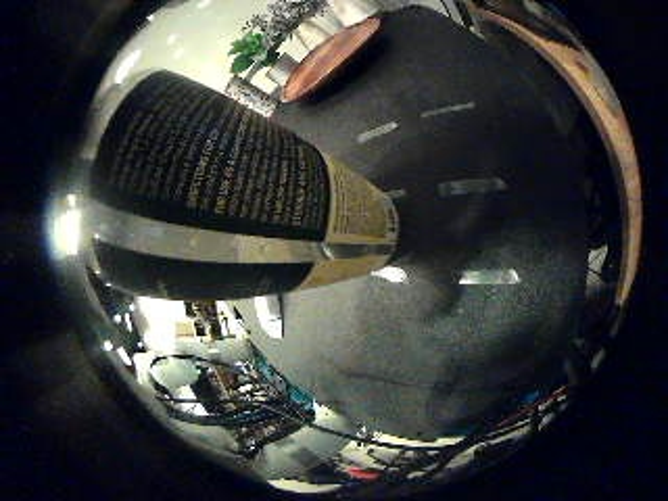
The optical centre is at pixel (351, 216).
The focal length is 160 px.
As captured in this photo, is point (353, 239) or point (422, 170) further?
point (422, 170)

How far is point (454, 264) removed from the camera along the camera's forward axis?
9.5 centimetres

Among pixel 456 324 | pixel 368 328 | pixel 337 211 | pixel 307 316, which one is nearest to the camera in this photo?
pixel 337 211

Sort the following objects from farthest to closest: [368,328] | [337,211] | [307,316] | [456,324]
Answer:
[307,316]
[368,328]
[456,324]
[337,211]

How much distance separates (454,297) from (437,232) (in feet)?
0.160

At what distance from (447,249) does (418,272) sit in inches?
1.08

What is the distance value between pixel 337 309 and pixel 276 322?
120mm

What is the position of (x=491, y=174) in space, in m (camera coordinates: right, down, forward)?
(0.099, -0.027, 0.090)

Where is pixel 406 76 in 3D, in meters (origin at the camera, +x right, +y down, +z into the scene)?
(0.063, -0.171, 0.152)

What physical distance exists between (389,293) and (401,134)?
0.472 ft

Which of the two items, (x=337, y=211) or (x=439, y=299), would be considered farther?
(x=439, y=299)

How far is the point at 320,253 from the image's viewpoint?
0.054m

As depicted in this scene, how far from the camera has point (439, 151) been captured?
116mm

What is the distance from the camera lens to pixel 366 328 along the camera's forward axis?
11.8 cm

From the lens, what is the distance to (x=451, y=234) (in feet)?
0.327

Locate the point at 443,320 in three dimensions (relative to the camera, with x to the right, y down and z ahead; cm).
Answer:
(6.3, 8.0, 8.9)

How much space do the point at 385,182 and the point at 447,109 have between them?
9.4cm

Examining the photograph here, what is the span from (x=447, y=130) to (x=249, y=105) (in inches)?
20.74

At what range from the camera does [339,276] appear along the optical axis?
2.97 inches

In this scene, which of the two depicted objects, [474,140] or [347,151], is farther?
[347,151]

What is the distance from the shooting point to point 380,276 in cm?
12.2

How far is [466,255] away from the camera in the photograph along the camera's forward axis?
0.091 meters

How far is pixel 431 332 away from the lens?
0.091 meters
